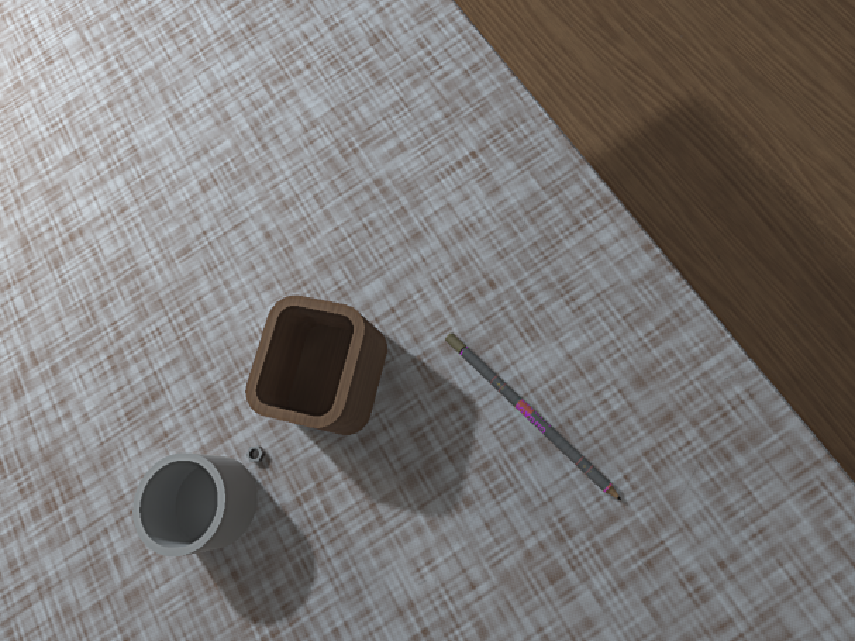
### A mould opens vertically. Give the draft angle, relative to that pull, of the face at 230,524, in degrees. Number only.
0

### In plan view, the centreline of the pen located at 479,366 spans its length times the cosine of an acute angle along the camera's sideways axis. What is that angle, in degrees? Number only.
45

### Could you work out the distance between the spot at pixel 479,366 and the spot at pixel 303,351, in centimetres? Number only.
11.8

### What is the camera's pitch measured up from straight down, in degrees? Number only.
18

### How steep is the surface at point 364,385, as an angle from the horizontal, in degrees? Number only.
90

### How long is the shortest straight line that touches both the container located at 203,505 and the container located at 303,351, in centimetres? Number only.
4.1

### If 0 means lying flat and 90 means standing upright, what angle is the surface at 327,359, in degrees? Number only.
0

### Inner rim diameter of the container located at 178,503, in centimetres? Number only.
4.9

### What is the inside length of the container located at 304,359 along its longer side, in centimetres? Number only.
6.0

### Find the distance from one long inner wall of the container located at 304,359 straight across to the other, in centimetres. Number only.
4.9

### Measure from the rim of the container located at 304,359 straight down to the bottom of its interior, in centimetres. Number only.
4.7

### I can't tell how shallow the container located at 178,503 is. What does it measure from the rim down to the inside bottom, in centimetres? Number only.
3.7

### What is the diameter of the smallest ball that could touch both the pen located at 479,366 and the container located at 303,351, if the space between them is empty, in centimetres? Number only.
3.9

